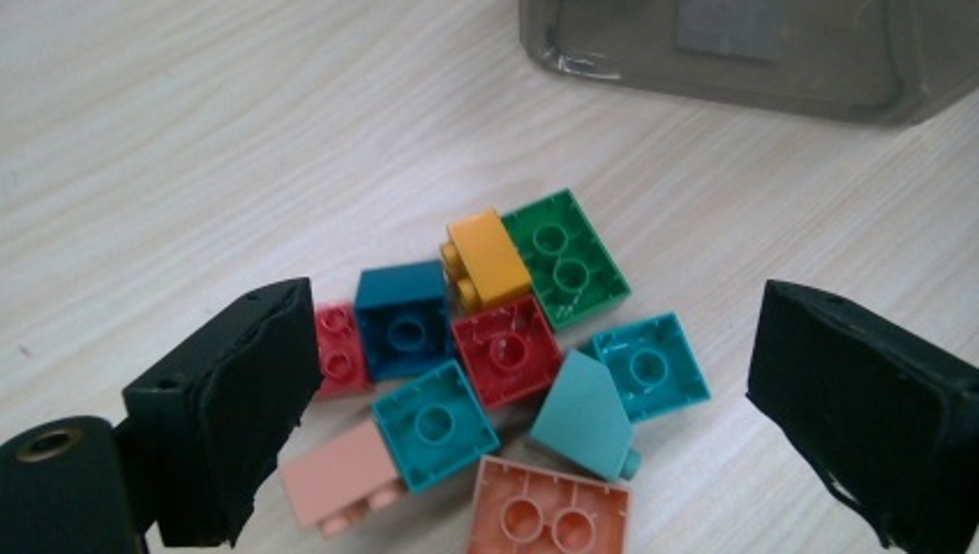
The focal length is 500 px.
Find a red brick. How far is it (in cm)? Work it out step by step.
Position in the image: (506, 349)
Endpoints: (493, 308), (524, 395)
Span in the image = √((524 − 493)² + (395 − 308)²) = 92 px
Physical span ≈ 3.2 cm
Depth = focal length × physical span / span in the image = 500 × 3.2 / 92 = 17.4 cm
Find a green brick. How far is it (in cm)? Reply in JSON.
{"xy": [564, 257], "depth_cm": 19.3}
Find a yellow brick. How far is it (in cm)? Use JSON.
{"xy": [488, 257], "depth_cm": 17.5}
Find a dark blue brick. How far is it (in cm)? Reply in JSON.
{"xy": [402, 317], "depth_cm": 17.5}
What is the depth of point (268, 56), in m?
0.25
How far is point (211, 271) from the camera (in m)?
0.21
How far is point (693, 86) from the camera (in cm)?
23.9
